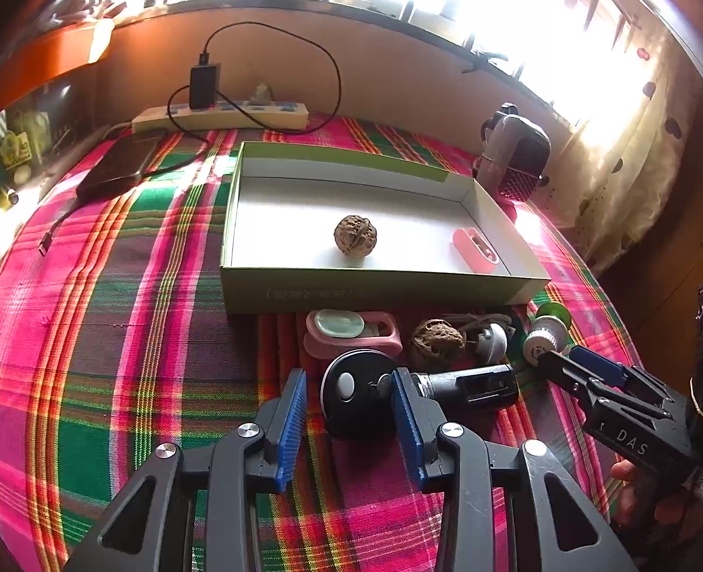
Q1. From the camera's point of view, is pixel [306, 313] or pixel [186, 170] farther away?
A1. Pixel [186, 170].

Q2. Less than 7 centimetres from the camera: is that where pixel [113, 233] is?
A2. No.

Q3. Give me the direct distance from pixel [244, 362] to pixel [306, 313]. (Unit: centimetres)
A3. About 4.3 centimetres.

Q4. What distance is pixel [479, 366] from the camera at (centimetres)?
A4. About 15.5 centimetres.

